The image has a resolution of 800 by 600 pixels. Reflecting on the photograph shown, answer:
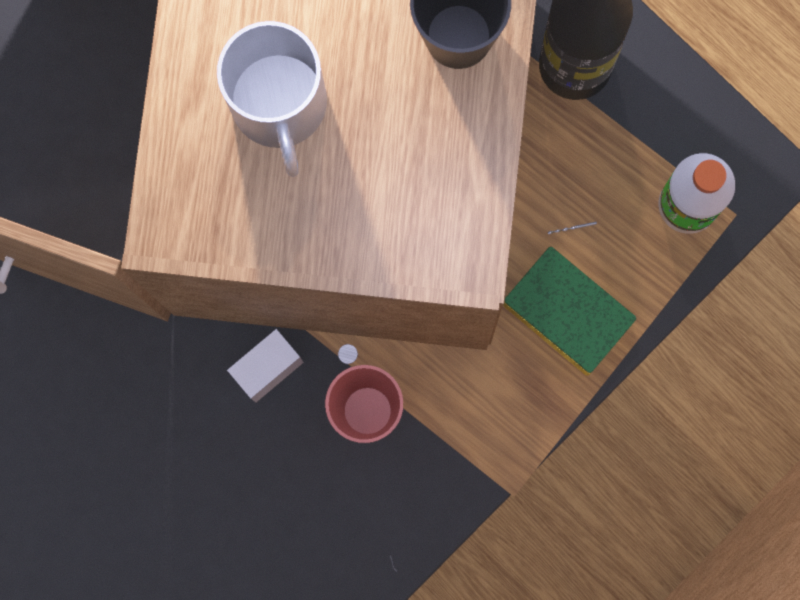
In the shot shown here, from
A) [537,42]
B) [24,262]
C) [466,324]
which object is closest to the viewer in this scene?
[466,324]

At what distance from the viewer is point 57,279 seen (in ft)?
5.824

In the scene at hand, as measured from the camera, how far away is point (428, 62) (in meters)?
1.514

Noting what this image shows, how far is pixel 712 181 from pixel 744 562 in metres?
0.643

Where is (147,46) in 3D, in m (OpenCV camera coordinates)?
(-0.261, -0.262, 1.840)

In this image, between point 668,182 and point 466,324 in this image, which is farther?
point 668,182

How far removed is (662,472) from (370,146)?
1.109 metres

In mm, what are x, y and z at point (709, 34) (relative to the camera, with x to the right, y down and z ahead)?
(446, -382, 2560)

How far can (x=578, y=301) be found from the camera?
1760mm

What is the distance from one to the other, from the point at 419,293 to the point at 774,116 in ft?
3.948

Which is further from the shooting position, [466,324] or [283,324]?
[283,324]

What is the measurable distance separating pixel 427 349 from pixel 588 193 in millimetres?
229

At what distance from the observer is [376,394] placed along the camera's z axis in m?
1.782

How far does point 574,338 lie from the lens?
5.758 ft

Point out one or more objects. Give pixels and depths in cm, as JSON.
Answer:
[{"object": "block", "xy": [265, 366], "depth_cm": 173.9}, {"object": "coin", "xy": [347, 354], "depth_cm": 179.0}]

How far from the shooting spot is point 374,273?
4.889 feet

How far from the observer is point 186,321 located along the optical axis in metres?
1.800

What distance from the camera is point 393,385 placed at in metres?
1.700
